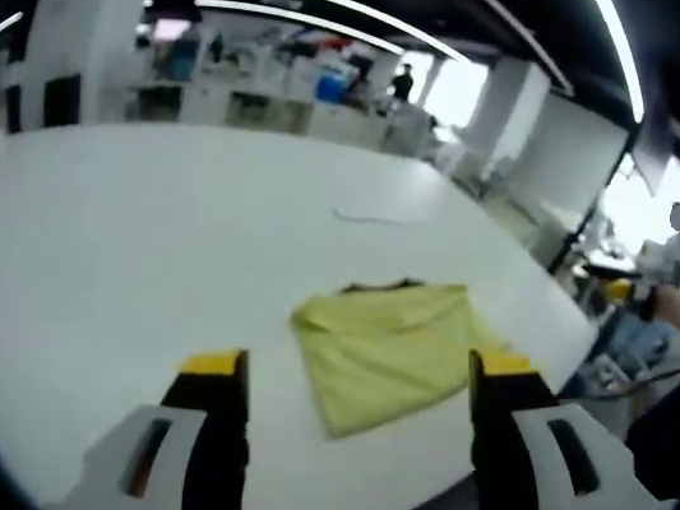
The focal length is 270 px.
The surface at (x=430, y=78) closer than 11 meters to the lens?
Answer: Yes.
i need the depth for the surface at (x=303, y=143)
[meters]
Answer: Approx. 1.01 meters.
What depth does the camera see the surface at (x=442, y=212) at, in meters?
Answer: Approx. 0.87 meters.
